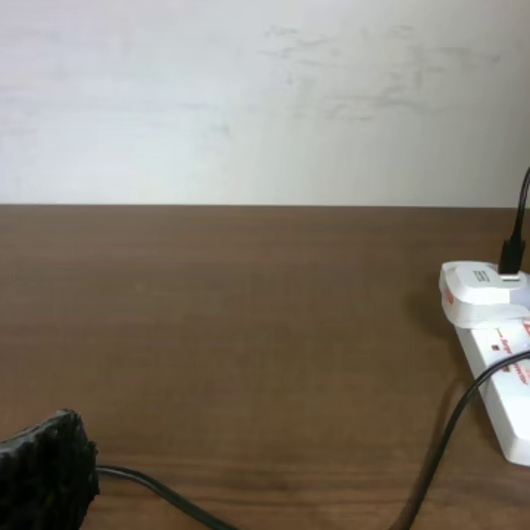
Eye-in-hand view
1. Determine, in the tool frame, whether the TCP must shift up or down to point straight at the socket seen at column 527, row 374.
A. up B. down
B.
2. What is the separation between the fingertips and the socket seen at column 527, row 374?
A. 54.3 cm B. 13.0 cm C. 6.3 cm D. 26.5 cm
D.
